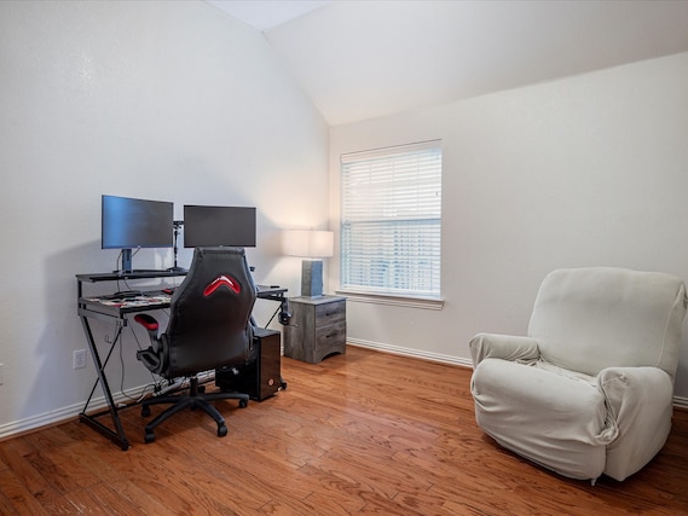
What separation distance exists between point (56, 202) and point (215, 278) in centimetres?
113

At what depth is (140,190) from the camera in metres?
2.98

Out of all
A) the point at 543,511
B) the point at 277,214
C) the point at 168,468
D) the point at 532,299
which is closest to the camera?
the point at 543,511

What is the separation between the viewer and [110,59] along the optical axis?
2.79 meters

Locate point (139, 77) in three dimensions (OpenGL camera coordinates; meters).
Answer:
(-1.40, 1.23, -2.95)

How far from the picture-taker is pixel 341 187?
4.59m

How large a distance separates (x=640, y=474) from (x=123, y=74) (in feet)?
12.3

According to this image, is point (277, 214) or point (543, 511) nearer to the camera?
point (543, 511)

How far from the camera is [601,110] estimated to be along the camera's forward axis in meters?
3.07

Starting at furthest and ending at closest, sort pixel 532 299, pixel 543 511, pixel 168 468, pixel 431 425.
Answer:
pixel 532 299
pixel 431 425
pixel 168 468
pixel 543 511

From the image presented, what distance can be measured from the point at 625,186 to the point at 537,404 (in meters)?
1.87

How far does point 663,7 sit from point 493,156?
137 cm

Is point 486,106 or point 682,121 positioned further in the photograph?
point 486,106

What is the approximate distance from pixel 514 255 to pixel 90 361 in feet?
10.4

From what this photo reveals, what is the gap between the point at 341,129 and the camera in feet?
15.0

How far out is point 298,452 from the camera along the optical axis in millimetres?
2227

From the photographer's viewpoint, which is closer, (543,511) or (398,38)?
(543,511)

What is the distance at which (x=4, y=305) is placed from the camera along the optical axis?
2388 millimetres

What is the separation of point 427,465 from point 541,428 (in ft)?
1.88

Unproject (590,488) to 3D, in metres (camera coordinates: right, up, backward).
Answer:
(1.11, -1.04, -1.90)

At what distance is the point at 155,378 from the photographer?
10.3ft

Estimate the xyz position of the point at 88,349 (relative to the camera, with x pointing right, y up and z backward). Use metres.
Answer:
(-1.62, -0.58, -2.74)

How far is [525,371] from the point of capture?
2.16 m
